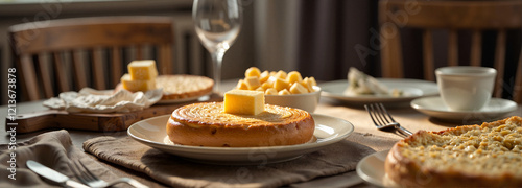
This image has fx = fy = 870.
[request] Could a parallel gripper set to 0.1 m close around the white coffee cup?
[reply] Yes
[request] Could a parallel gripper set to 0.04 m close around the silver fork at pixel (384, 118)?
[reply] Yes
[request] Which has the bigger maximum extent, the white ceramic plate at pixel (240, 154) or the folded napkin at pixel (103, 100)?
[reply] The white ceramic plate
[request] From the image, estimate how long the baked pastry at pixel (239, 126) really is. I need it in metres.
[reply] 0.18 m
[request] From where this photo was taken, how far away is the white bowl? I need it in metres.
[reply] 1.31 m
